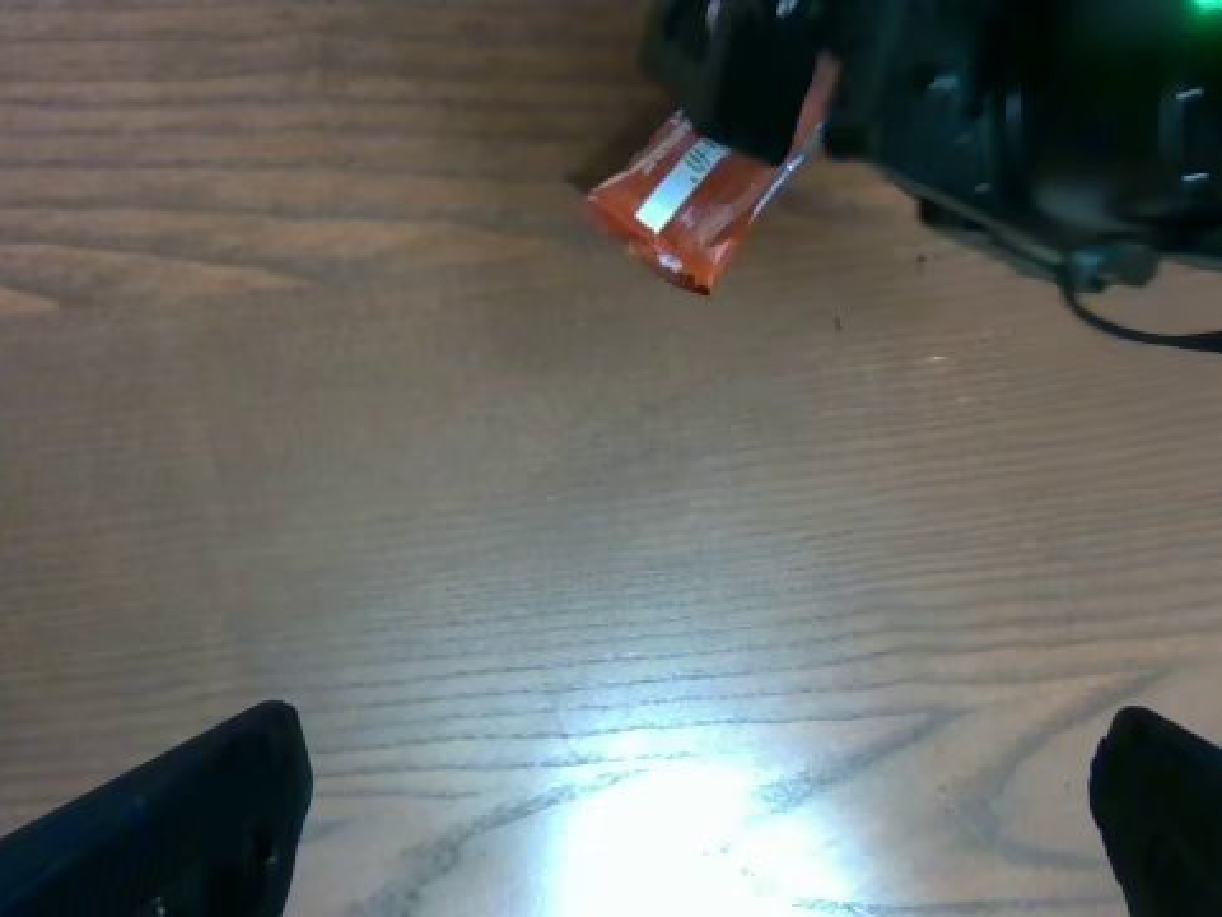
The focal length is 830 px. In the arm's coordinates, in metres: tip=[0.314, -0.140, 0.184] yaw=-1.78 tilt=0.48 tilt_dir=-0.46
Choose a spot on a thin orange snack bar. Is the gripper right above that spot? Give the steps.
Thin orange snack bar: at (681, 202)
Where the gripper would land: (620, 563)
Gap right in the picture ≈ 0.016 m
Gap up in the picture ≈ 0.116 m
Picture right, in the arm's axes = (cos(yaw), sin(yaw)) = (cos(-1.78), sin(-1.78)) = (-0.208, -0.978)
Picture up, in the arm's axes = (-sin(yaw), cos(yaw)) = (0.978, -0.208)
Move = gap right × picture right + gap up × picture up = 0.016 × (-0.208, -0.978) + 0.116 × (0.978, -0.208) = (0.110, -0.040) m
Goal = tip + move = (0.314, -0.140) + (0.110, -0.040) = (0.424, -0.180) m
Length of the move = √(0.110² + (-0.040)²) = 0.117 m
Lined up (within 0.02 m)? 0.117 ≥ 0.02, so no
